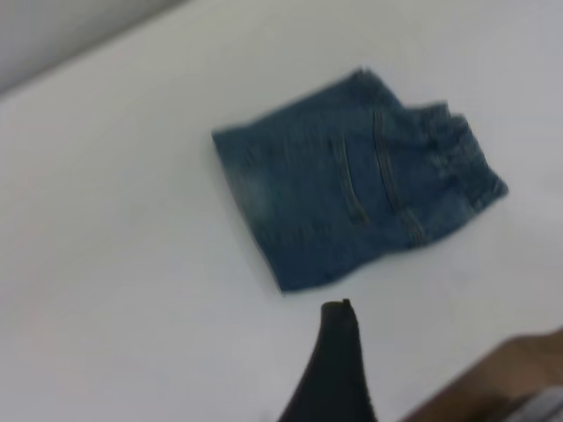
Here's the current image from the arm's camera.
**Give me the depth of the point at [305, 401]. [mm] Just the number.**
86

**Give me the depth of the point at [390, 379]. [mm] Just the number.**
537

**Give me the depth of the point at [390, 407]. [mm] Just the number.**
528

**Give me the depth of the point at [393, 381]. [mm] Just the number.**
537

